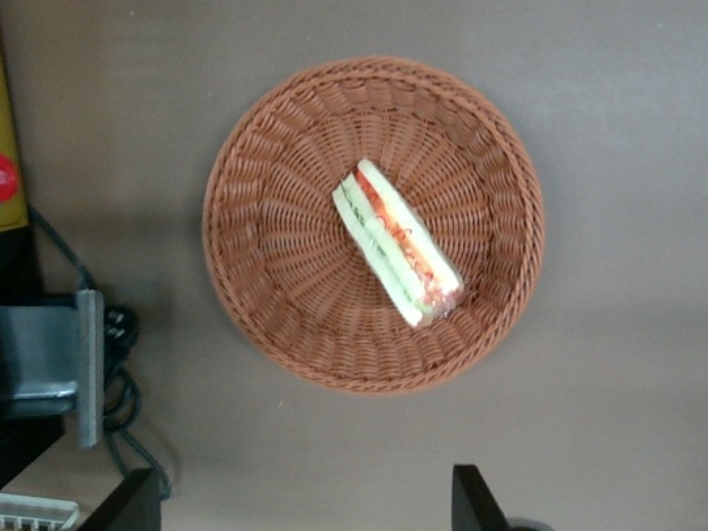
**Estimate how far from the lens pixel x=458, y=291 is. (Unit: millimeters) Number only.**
380

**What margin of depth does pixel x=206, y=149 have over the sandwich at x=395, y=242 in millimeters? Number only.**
88

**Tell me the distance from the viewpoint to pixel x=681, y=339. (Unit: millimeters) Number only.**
487

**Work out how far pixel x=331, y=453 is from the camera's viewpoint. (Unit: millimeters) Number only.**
548

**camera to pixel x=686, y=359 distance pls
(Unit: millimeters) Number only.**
491

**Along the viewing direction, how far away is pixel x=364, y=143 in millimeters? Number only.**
459

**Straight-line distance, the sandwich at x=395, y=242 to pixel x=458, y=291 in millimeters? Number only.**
61

